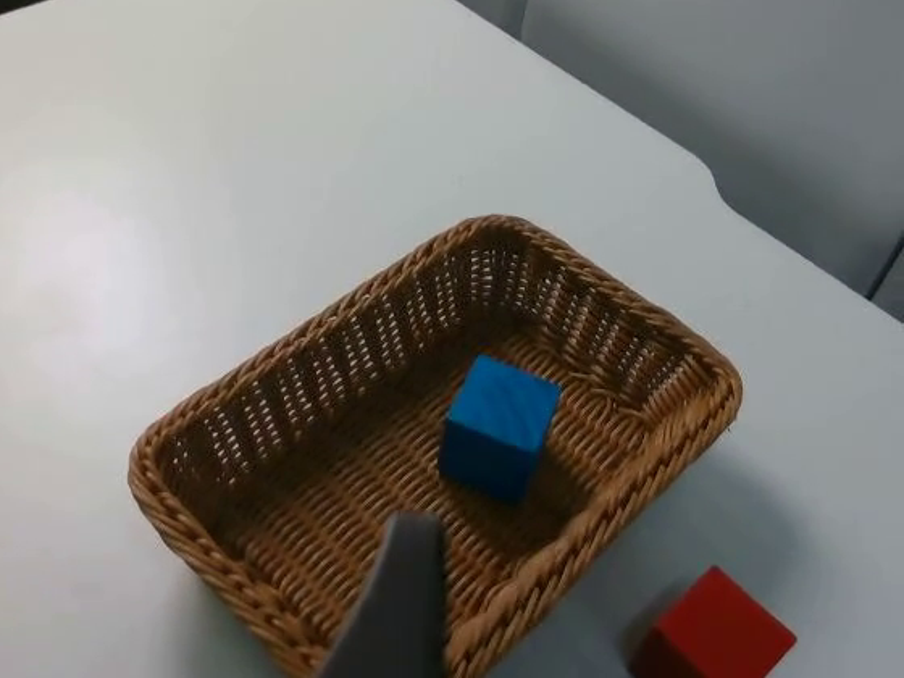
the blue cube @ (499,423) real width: 2.1 in.
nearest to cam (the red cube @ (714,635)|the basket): The red cube.
